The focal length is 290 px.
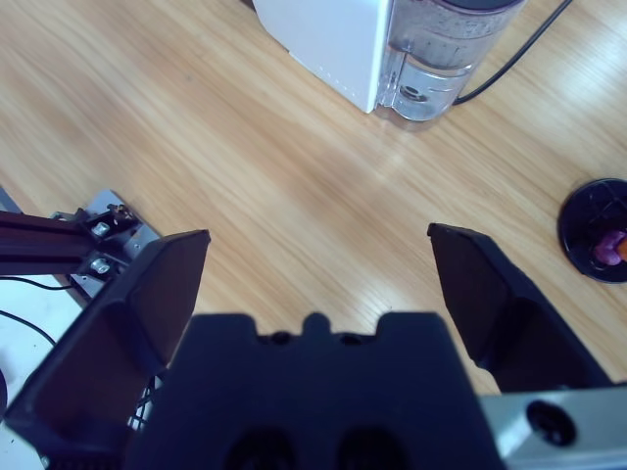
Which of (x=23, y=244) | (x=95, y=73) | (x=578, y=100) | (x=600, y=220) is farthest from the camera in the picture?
(x=95, y=73)

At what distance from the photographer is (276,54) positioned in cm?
35.3

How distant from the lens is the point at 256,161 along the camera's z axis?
348 millimetres

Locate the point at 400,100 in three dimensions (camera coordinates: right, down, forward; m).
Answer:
(0.079, -0.147, 0.290)

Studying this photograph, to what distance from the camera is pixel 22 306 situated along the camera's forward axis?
367 mm

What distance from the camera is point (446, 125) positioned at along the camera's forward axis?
1.078 feet

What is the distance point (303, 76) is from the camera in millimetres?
348

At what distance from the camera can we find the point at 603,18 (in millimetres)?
316

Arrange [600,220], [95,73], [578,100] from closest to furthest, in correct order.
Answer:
[600,220]
[578,100]
[95,73]

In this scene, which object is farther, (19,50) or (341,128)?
(19,50)

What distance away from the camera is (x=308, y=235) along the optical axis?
336 mm

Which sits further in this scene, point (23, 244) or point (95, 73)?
point (95, 73)

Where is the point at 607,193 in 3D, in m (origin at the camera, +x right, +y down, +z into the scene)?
(0.300, -0.057, 0.296)

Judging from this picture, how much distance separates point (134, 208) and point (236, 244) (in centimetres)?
13.9

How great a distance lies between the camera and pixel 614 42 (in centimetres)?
31.3

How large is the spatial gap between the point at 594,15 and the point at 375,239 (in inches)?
14.54

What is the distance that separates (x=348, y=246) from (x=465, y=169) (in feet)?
0.51

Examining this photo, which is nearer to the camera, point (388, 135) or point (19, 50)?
point (388, 135)

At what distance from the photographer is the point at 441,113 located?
304 millimetres

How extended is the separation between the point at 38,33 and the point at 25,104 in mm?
110

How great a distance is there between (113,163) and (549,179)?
514 millimetres

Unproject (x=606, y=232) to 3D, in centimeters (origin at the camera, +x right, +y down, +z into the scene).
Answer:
(27.6, -1.4, 27.4)

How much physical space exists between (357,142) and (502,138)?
160 mm
